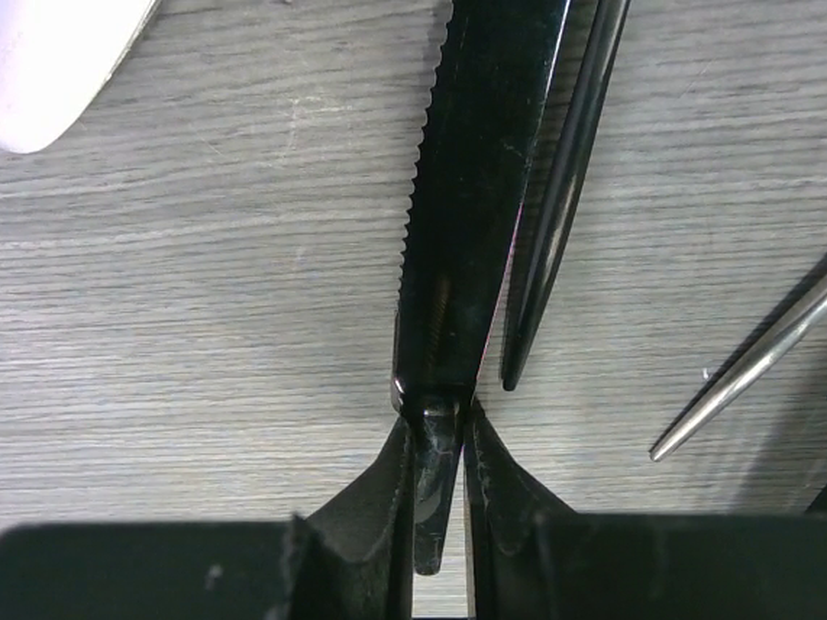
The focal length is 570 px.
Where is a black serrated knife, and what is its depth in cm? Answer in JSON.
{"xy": [494, 71], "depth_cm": 7.8}
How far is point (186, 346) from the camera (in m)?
0.13
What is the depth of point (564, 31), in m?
0.07
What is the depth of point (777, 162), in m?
0.09
